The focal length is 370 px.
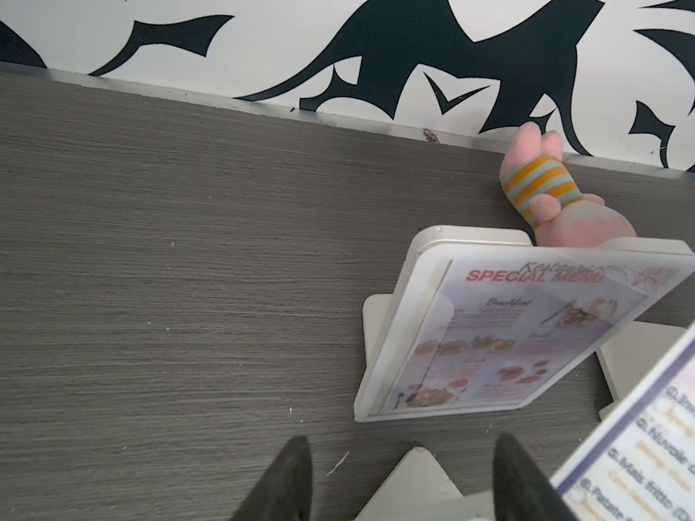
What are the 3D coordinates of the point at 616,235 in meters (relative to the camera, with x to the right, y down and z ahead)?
(0.271, -0.023, 0.344)

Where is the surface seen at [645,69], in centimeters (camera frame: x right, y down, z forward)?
(36.6, -21.9, 40.7)

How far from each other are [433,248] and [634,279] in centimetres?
13.3

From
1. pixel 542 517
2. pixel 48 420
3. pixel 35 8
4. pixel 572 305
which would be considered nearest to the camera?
pixel 542 517

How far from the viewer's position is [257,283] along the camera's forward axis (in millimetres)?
365

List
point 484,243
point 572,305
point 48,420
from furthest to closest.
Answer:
point 48,420 → point 572,305 → point 484,243

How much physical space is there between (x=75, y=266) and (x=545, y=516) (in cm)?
39.0

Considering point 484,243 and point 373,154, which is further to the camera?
point 373,154

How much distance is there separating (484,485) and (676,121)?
1.746ft

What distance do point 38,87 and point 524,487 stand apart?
52.7cm

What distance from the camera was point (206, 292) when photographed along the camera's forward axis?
0.355m

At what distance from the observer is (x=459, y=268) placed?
0.568 ft

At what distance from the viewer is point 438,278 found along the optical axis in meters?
0.176

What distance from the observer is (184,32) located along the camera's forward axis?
0.391 m

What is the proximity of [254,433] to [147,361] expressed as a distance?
0.335ft

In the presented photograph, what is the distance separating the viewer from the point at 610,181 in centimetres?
49.6

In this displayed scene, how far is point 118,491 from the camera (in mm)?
292

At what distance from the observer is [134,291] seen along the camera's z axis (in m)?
0.348

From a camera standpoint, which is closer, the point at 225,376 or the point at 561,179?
the point at 225,376

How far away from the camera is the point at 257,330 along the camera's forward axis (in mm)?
348

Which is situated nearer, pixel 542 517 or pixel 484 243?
pixel 542 517

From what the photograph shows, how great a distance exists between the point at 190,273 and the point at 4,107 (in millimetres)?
242

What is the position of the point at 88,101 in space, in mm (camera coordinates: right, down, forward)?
(-262, -155, 418)
